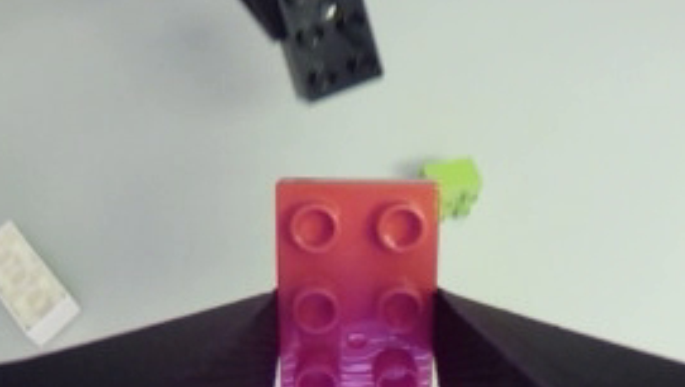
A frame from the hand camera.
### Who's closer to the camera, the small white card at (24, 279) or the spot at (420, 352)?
The spot at (420, 352).

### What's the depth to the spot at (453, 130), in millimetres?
373 millimetres.

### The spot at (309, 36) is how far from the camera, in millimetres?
191 millimetres.

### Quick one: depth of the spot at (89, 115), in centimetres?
35.4 centimetres.

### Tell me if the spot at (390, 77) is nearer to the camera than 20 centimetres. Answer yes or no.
No.

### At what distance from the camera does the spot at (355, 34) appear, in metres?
0.192 metres.

